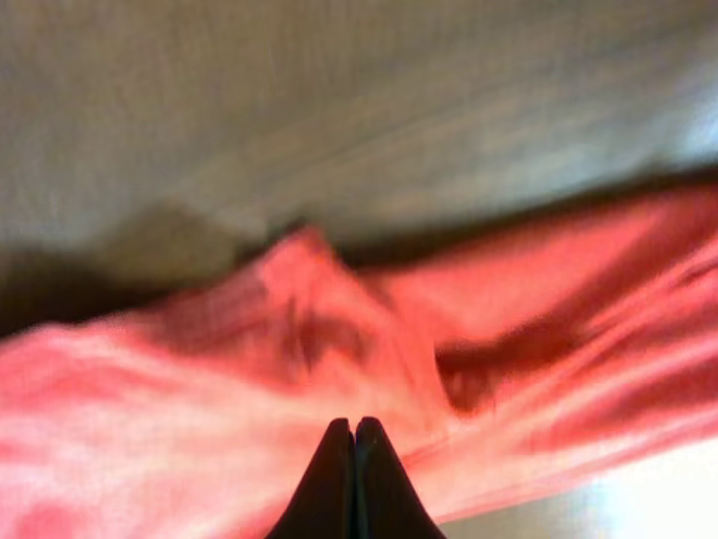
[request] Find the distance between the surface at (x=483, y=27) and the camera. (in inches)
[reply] 5in
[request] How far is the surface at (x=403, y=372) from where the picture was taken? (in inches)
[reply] 7in
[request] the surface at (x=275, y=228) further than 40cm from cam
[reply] No
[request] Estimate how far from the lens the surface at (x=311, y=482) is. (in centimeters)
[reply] 7cm
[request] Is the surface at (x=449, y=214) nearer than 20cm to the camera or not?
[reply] Yes
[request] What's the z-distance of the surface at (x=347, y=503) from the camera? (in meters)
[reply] 0.07m
